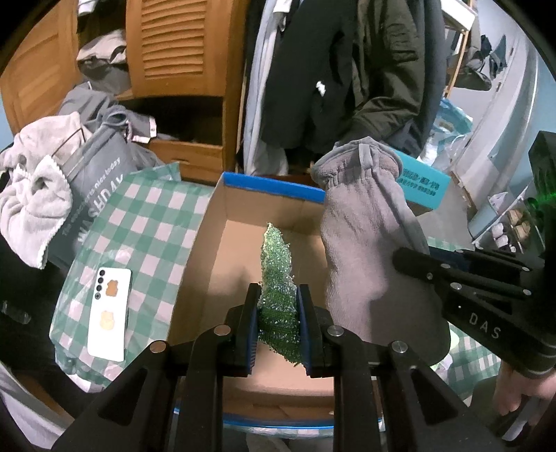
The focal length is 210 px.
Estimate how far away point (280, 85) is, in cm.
45.0
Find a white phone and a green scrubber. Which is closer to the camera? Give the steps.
White phone: at (113, 283), depth ≈ 27.5 cm
Green scrubber: at (278, 321), depth ≈ 9.5 cm
Depths: 9.5 < 27.5
Closer to the camera: green scrubber
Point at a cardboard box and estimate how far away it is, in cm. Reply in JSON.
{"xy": [278, 393], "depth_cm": 23.6}
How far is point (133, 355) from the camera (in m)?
0.229
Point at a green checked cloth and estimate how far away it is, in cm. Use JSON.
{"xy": [145, 228], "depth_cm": 35.1}
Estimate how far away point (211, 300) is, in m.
0.299
